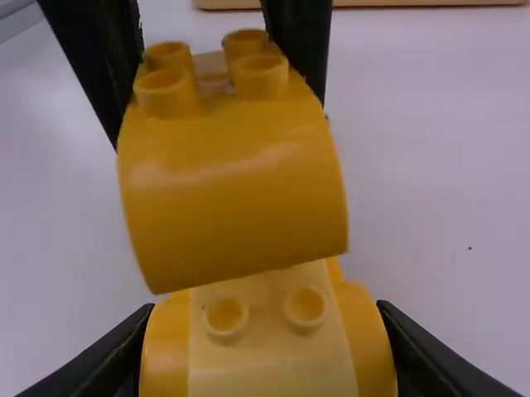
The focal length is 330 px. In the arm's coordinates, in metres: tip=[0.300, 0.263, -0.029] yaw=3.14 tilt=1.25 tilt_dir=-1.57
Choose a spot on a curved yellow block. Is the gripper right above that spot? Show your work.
Curved yellow block: at (233, 183)
Going straight down, the gripper lands at: (268, 321)
Offset right in the image ≈ -0.004 m
Offset up in the image ≈ -0.006 m (measured parallel to the ground, though from here the point appears above the landing spot)
Image right, in the arm's axes = (cos(yaw), sin(yaw)) = (cos(3.14), sin(3.14)) = (-1.000, 0.002)
Image up, in the arm's axes = (-sin(yaw), cos(yaw)) = (-0.002, -1.000)
Move = offset right × image right + offset up × image up = -0.004 × (-1.000, 0.002) + (-0.006) × (-0.002, -1.000) = (0.004, 0.006) m
Goal = tip + move = (0.300, 0.263) + (0.004, 0.006) = (0.304, 0.269) m
Length of the move = √(0.004² + 0.006²) = 0.007 m
Lined up (within 0.02 m)? 0.007 < 0.02, so yes
